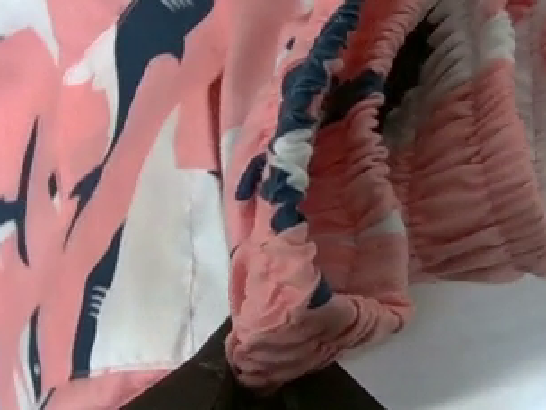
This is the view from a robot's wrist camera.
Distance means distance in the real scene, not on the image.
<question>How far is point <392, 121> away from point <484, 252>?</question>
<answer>Somewhere around 30 millimetres.</answer>
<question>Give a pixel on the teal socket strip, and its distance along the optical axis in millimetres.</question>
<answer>I can't answer that: there isn't a teal socket strip in the photo.</answer>
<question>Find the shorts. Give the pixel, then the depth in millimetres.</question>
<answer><124, 123>, 213 millimetres</answer>
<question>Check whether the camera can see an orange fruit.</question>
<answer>No</answer>
